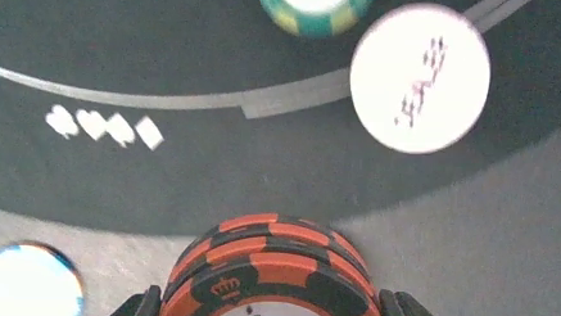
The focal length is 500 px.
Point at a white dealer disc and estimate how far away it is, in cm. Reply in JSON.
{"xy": [421, 68], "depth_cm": 17.2}
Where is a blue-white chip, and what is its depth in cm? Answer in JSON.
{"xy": [27, 287], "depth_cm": 19.4}
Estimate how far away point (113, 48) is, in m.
0.180
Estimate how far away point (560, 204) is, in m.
0.183
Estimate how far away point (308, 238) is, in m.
0.084
